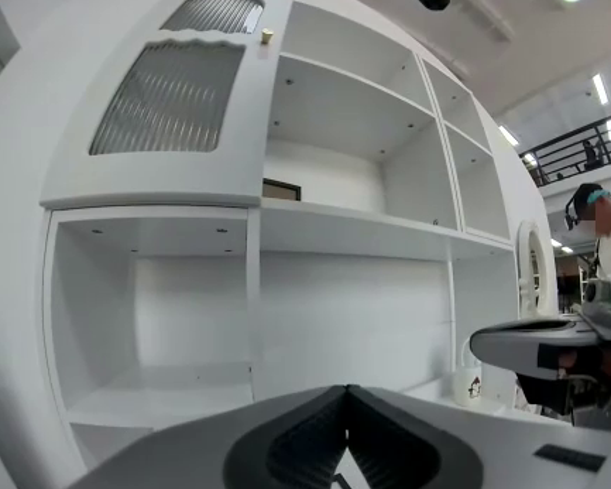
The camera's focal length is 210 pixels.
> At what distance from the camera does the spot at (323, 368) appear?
19.1 inches.
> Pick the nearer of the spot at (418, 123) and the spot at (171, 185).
The spot at (171, 185).
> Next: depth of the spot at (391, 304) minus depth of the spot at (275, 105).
4.6 inches.
